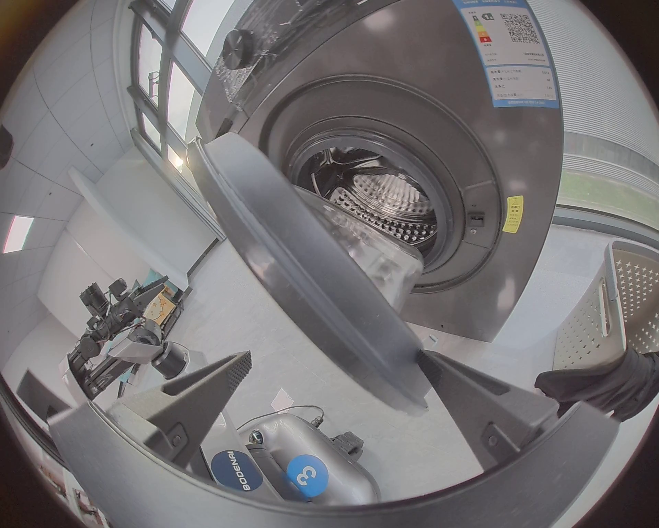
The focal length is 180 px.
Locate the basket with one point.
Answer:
(628, 303)

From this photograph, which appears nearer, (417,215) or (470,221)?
(470,221)

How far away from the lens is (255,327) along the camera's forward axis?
103.3 centimetres

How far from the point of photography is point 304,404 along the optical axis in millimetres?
578

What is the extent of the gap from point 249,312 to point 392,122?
129.5cm

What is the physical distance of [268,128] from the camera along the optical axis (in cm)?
23.5

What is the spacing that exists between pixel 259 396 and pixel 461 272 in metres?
0.92

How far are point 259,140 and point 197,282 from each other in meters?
3.13

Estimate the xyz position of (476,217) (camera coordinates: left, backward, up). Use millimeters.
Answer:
(-189, -186, 61)

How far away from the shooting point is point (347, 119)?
17.7 cm

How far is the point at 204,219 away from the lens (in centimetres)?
291.6

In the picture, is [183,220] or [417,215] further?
[183,220]

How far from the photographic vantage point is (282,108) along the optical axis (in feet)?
0.63

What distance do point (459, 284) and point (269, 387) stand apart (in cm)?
84.6

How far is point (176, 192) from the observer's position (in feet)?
8.33

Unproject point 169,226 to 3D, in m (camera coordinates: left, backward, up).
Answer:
(2.970, -2.565, 0.706)

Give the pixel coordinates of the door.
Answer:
(302,261)

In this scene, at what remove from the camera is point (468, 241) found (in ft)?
0.73

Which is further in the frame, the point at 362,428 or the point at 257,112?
the point at 362,428
